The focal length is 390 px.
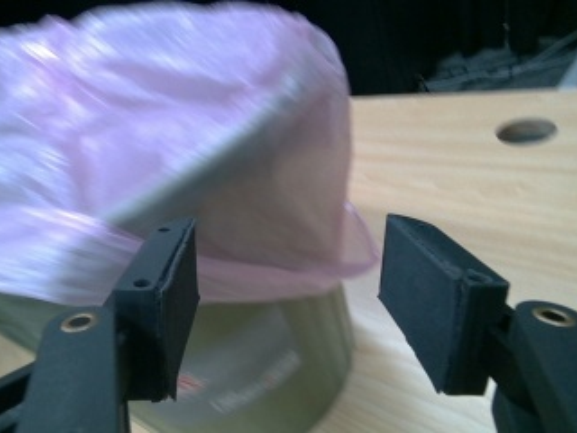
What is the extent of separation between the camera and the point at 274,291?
15.9 centimetres

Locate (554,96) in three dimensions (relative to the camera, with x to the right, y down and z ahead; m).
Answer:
(0.281, -0.127, 0.437)

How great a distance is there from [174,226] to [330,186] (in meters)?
0.095

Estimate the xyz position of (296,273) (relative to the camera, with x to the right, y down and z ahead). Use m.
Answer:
(0.003, 0.024, 0.169)

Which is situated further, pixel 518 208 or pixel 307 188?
pixel 518 208

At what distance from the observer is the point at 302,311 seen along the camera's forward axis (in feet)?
0.625

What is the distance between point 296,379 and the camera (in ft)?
0.674

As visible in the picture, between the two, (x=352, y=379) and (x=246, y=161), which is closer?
(x=246, y=161)

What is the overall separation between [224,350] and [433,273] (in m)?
0.111

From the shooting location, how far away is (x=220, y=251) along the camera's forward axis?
0.143 metres

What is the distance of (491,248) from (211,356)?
237 mm

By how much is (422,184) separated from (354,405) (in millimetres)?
225

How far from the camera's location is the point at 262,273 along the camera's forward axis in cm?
15.6

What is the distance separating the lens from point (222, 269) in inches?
5.37

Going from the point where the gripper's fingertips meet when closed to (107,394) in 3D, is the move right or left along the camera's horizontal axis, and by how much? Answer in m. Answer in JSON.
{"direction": "left", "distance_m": 0.023}

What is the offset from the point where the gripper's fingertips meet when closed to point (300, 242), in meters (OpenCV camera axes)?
(0.005, 0.003, 0.056)

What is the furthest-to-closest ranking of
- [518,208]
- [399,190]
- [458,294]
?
[399,190]
[518,208]
[458,294]

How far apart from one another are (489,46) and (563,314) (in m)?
2.361

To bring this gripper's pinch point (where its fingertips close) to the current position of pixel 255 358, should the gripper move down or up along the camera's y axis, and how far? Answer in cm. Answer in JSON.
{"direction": "down", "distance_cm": 5.6}

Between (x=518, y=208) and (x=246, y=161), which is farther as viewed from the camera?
(x=518, y=208)

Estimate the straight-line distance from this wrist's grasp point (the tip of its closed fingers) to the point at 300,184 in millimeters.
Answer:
49

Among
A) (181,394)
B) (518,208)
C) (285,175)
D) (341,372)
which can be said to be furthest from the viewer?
(518,208)

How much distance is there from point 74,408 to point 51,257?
0.067 meters

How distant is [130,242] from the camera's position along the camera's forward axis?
103 mm

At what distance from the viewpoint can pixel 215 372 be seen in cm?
17.0

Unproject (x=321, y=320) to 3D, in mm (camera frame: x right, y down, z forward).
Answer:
(17, 55, 210)

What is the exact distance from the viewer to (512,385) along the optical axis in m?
0.068
